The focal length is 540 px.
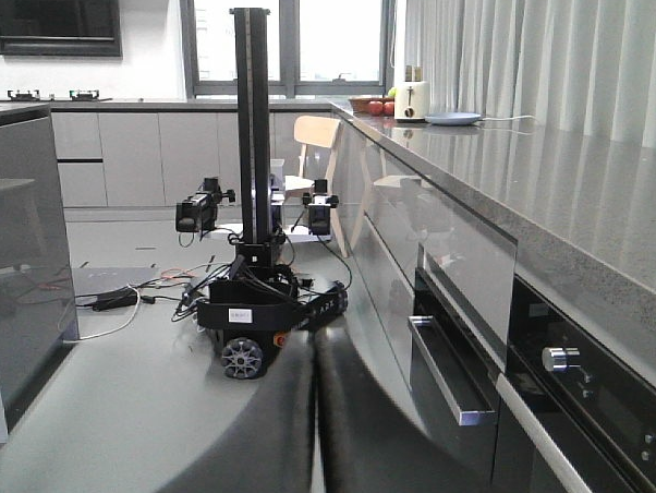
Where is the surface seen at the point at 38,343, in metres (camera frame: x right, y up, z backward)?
(-0.987, -0.329, -1.838)

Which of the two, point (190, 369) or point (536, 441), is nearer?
point (536, 441)

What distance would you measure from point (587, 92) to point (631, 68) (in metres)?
0.292

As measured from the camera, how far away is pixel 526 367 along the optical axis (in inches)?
32.22

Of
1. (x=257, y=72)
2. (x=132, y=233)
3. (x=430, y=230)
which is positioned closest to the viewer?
(x=430, y=230)

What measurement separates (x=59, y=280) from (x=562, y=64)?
78.48 inches

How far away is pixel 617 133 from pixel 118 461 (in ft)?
5.587

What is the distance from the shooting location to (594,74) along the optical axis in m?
1.675

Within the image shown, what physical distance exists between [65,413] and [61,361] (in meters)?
0.357

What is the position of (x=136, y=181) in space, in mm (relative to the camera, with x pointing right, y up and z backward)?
(-1393, 472, -3882)

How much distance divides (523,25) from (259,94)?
43.23 inches

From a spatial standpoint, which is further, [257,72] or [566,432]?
[257,72]

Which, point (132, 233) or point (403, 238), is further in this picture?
point (132, 233)

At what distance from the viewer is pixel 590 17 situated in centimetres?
174.0

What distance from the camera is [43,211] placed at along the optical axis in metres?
1.846

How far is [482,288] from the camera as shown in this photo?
975 millimetres

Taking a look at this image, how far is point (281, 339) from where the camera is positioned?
1.989 metres

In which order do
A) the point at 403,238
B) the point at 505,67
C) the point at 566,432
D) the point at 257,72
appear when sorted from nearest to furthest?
the point at 566,432 < the point at 403,238 < the point at 257,72 < the point at 505,67

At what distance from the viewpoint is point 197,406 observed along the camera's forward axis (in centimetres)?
174.3

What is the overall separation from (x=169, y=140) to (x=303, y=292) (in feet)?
6.763

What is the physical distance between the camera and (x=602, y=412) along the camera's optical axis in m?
0.638

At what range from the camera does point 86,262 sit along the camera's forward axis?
303.6 centimetres

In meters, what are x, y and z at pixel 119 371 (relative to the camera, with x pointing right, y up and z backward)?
(-0.749, -0.448, -1.939)
